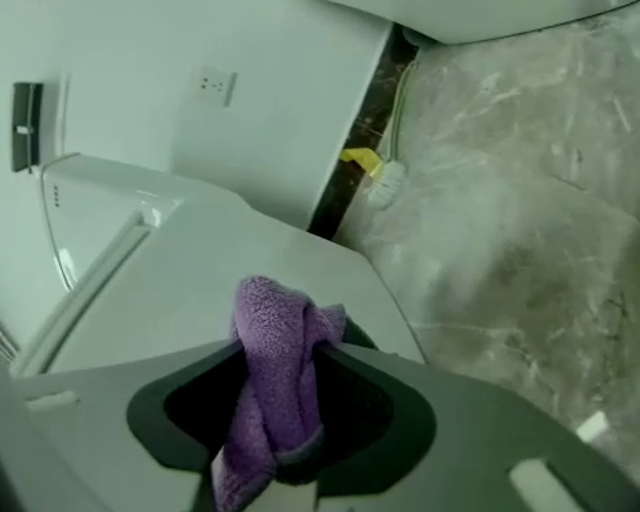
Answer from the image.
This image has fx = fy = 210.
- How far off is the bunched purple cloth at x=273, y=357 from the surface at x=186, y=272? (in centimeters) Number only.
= 15.8
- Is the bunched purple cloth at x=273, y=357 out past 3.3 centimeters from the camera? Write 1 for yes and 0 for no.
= 1
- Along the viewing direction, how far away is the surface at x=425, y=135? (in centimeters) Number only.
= 37.3
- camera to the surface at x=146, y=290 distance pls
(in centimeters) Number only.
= 14.4
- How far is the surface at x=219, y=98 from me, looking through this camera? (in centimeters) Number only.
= 37.5
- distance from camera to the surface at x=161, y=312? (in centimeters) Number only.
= 14.0
